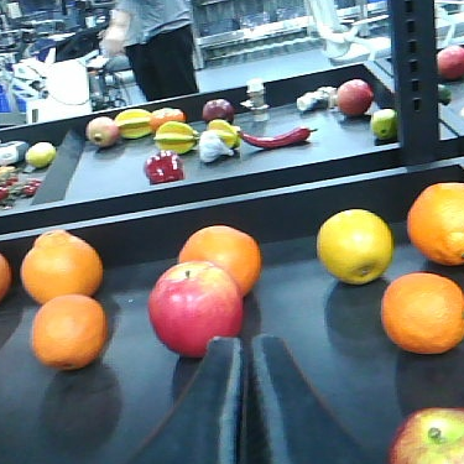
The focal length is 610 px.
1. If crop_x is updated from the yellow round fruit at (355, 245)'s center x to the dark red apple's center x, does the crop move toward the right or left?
Left.
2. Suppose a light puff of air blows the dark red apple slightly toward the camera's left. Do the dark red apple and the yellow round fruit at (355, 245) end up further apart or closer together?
Further apart.
